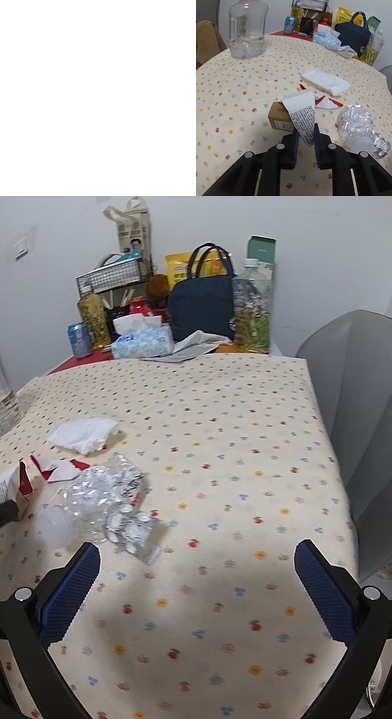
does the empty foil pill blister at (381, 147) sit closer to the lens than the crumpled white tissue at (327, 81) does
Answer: Yep.
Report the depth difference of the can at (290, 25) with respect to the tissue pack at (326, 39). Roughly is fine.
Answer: Roughly 9 centimeters.
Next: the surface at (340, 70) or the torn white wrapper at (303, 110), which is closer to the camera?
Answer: The torn white wrapper at (303, 110).
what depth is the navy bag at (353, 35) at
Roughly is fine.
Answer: Roughly 44 centimeters.
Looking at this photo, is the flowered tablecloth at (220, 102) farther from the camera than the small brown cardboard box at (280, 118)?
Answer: Yep.
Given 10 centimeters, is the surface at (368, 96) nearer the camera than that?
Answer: Nope.
